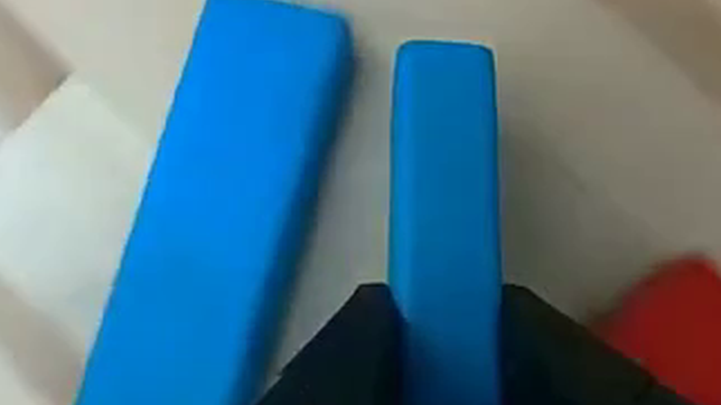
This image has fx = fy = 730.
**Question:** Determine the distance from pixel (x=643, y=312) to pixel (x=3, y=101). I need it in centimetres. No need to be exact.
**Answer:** 11

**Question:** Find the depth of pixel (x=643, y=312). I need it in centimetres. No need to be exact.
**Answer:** 11

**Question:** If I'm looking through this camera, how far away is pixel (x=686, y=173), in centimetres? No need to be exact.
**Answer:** 12

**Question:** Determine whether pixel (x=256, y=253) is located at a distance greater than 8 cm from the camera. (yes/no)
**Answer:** yes

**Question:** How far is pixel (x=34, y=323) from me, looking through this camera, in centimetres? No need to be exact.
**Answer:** 13

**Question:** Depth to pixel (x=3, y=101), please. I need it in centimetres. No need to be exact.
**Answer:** 13

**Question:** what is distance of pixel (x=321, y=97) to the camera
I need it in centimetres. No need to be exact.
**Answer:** 11

